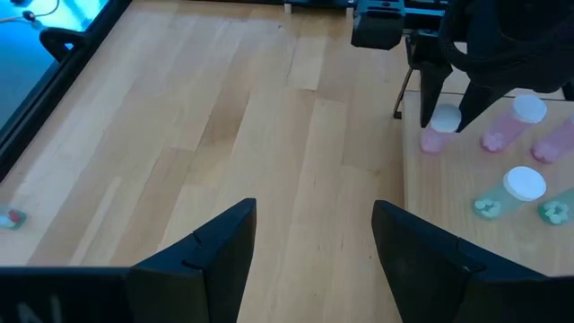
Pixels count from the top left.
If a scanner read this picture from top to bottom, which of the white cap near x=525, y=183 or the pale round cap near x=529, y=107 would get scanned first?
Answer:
the pale round cap
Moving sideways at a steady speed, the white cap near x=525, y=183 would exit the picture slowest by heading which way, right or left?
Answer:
left
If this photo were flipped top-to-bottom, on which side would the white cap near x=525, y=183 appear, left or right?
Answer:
right
